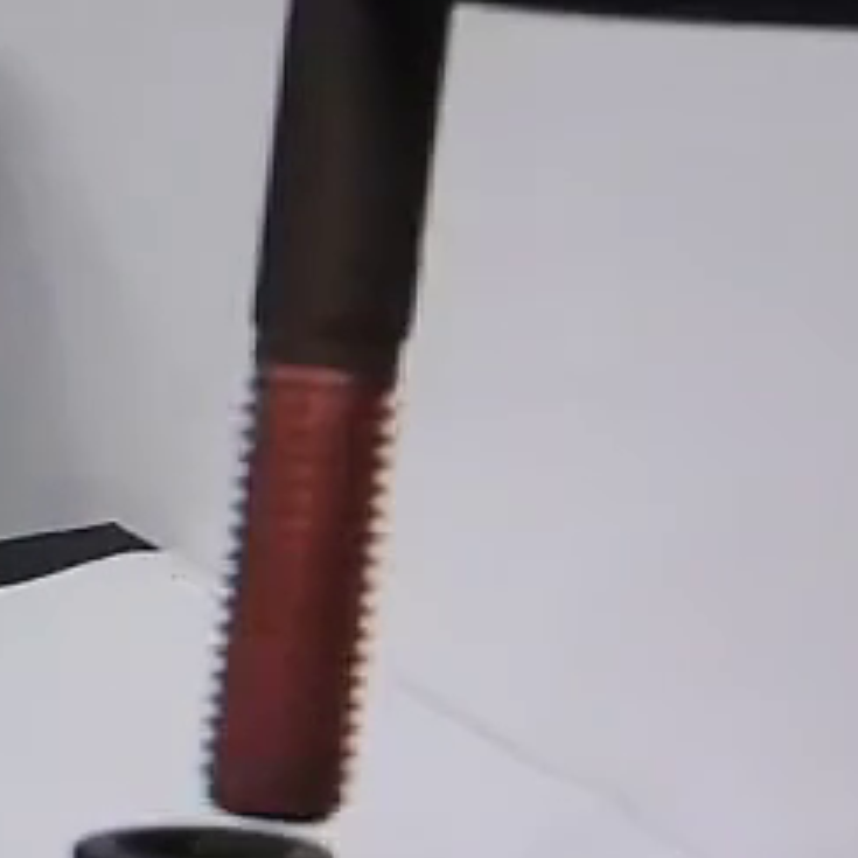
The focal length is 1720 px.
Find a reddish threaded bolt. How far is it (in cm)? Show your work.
Pixel: (292, 660)
Edge pixels: (274, 821), (326, 368)
Span in pixels = √((326 − 274)² + (821 − 368)²) = 456 px
Real span ≈ 2.6 cm
Depth = focal length × real span / span in pixels = 1720 × 2.6 / 456 = 9.8 cm
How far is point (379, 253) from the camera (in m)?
0.094
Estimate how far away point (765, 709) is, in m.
0.763
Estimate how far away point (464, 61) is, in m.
0.783
